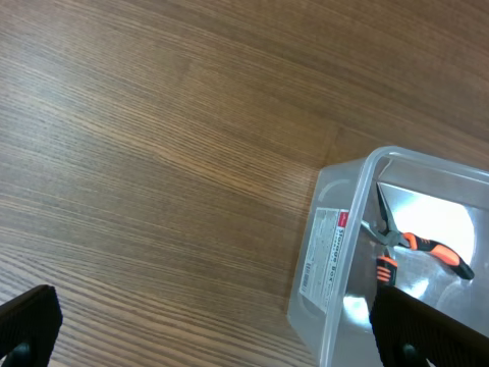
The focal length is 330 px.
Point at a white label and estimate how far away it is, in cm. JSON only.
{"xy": [330, 219], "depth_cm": 27.6}
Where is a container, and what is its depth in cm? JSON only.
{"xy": [464, 207], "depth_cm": 36.4}
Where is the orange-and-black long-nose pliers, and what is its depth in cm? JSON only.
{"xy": [391, 238], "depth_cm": 33.4}
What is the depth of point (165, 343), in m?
0.311
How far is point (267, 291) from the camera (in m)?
0.328
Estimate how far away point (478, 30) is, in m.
0.369
